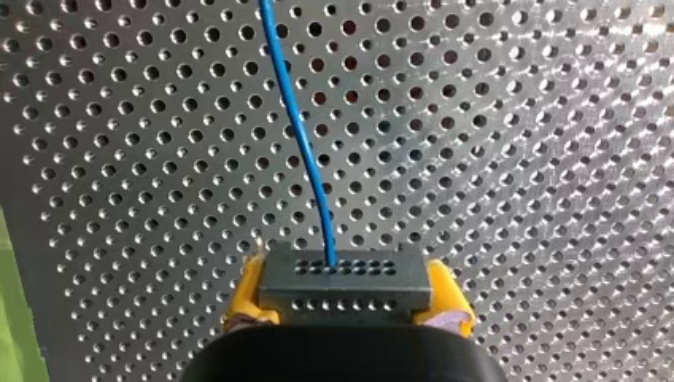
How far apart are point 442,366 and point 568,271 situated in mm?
312

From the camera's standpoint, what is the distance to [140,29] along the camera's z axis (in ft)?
0.927

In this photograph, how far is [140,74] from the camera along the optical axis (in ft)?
0.958

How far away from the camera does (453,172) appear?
1.041ft

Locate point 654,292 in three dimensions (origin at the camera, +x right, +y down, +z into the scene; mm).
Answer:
(232, 65, 354)

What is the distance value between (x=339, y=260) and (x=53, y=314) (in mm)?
325

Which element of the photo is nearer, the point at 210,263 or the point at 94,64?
the point at 94,64

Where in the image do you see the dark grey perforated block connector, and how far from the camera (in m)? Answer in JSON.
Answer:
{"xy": [344, 282], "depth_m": 0.112}

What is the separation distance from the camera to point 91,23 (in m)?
0.282

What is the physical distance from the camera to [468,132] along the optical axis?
0.307m

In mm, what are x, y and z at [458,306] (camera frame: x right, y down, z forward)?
(28, 24, 114)

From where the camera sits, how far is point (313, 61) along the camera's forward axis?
294mm

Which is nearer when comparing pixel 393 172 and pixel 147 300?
pixel 393 172

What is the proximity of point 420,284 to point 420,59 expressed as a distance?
212mm

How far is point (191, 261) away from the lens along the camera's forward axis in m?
0.341

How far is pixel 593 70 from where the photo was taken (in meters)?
0.294

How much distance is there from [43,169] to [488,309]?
0.325m

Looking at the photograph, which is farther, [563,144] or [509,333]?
[509,333]
